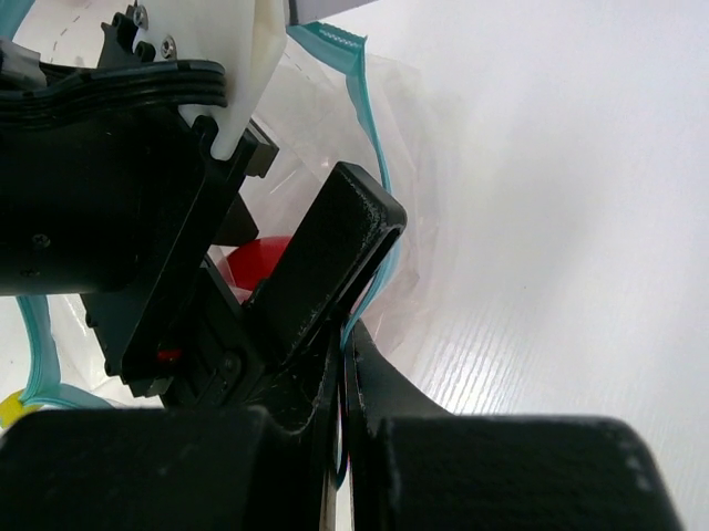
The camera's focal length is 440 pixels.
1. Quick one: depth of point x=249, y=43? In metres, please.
0.097 metres
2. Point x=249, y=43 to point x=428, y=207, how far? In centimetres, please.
19.7 centimetres
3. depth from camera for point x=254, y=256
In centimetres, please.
21.8 centimetres
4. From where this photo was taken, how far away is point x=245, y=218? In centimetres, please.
22.9 centimetres
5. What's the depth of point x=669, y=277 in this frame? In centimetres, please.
26.9 centimetres
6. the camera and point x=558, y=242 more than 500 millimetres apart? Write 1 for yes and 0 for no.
0
